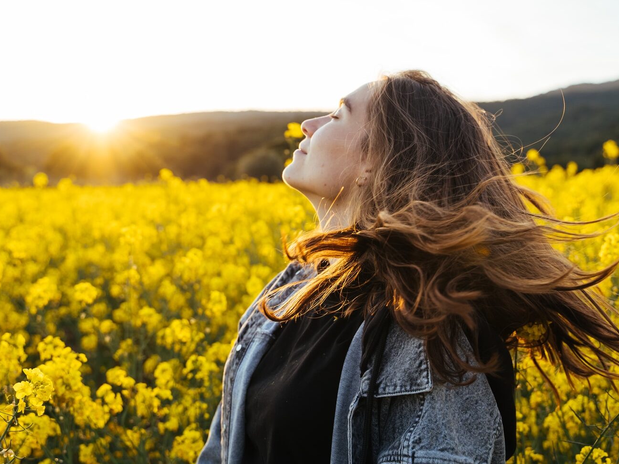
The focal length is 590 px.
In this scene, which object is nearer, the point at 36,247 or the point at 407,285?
the point at 407,285

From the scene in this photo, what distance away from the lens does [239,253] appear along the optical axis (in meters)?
5.87

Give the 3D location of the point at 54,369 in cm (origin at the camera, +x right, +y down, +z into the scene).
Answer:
(-95, 51, 218)

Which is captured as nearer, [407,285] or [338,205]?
[407,285]

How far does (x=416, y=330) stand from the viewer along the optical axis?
137cm

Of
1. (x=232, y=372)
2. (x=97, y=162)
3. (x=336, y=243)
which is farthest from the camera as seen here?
(x=97, y=162)

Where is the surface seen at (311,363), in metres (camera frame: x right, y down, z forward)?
(0.01, 0.36, 1.61)

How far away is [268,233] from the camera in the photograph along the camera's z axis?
19.9 feet

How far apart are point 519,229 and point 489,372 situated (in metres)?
0.37

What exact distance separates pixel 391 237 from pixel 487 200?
13.4 inches

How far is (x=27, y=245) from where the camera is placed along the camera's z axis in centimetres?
566

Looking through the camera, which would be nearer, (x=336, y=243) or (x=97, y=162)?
(x=336, y=243)

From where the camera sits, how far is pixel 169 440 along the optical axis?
3.02 metres

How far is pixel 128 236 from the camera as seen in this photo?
364cm

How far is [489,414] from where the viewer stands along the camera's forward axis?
141cm

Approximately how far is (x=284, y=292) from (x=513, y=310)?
896mm

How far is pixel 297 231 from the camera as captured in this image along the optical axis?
3.93m

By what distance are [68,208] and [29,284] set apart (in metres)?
4.09

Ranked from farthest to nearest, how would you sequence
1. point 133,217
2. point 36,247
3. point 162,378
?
1. point 133,217
2. point 36,247
3. point 162,378

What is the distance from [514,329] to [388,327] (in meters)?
0.38

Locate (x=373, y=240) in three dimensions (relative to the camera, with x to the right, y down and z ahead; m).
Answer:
(0.17, 0.02, 1.61)

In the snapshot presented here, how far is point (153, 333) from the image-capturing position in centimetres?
411

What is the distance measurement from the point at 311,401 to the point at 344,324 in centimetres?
24
